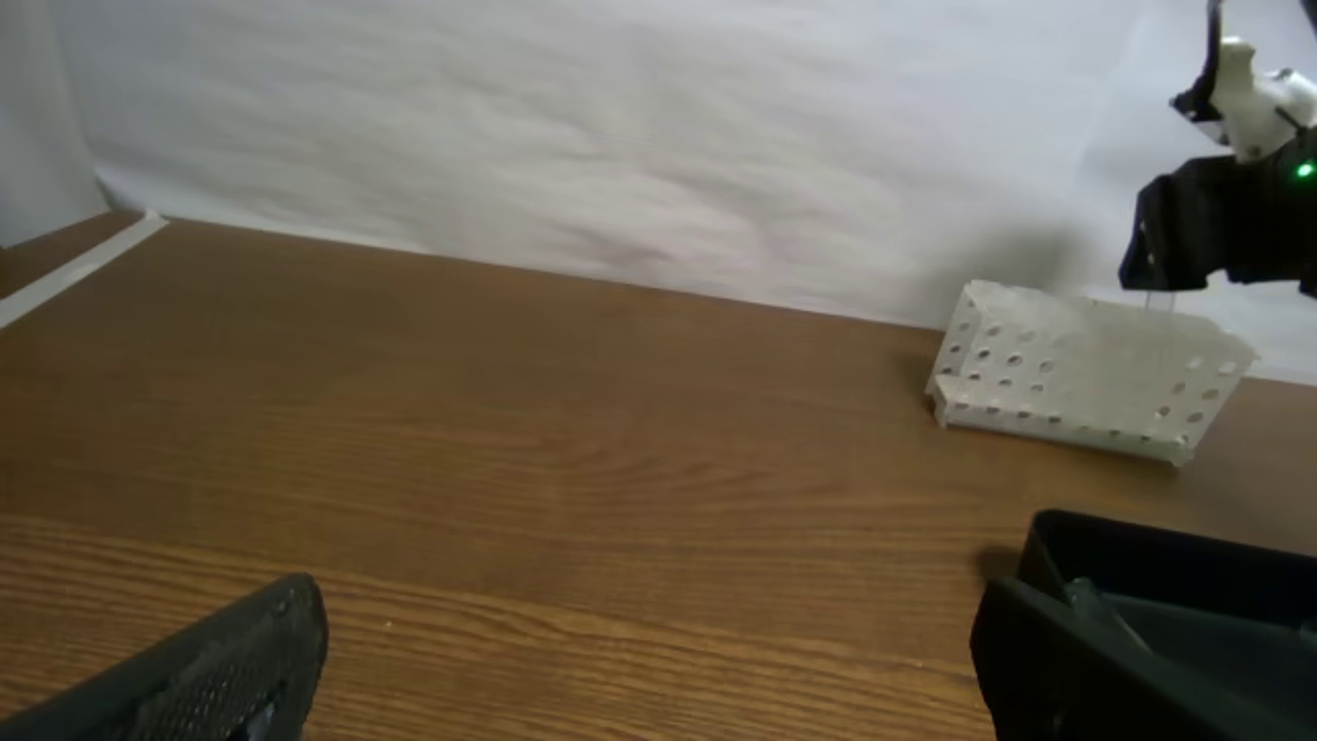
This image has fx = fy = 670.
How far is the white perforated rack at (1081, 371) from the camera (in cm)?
42.8
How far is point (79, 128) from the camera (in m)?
0.62
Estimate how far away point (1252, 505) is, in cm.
44.3
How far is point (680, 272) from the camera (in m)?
0.63
